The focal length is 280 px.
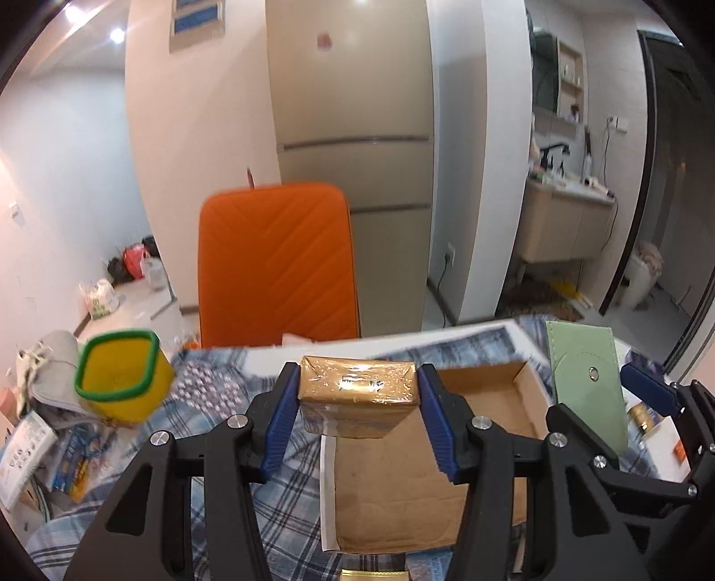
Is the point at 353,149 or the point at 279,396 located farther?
the point at 353,149

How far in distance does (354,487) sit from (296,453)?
2.82 inches

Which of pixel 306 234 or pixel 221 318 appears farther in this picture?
pixel 221 318

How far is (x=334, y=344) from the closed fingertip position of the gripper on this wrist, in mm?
259

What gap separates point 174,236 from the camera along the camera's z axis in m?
1.317

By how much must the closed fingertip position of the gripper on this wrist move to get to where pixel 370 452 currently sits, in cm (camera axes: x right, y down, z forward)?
(1.4, 12.1, 11.5)

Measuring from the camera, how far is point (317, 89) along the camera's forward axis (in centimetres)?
63.6

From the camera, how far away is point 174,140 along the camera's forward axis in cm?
100.1

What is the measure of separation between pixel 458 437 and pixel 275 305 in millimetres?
542

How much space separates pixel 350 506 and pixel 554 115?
1.949 metres

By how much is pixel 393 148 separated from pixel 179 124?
109.6 cm

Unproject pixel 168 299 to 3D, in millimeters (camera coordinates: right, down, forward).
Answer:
(-1459, 11, 1773)

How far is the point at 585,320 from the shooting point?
4.472ft

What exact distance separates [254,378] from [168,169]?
1392 mm

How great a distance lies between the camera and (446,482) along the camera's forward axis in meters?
0.214

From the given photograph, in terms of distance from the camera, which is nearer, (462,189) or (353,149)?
(353,149)

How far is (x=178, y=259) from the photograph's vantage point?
1.405 metres

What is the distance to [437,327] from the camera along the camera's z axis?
1430mm

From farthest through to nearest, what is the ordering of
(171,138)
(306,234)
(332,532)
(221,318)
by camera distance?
1. (171,138)
2. (221,318)
3. (306,234)
4. (332,532)

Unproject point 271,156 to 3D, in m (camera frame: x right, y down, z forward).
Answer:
(-0.411, -0.690, 1.168)

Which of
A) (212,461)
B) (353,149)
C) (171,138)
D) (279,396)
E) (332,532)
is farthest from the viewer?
(171,138)

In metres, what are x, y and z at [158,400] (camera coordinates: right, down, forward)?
(-0.230, 0.119, 0.243)

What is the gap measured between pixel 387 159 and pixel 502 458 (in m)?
0.889

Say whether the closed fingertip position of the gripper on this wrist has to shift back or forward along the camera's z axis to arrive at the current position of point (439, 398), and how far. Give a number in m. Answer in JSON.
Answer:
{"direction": "back", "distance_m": 0.045}

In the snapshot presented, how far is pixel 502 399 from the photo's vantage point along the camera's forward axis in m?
0.282

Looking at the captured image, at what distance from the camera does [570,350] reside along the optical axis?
0.410 ft

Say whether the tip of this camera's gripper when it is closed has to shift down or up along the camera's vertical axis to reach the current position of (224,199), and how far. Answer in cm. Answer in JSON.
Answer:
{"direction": "up", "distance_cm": 24.0}
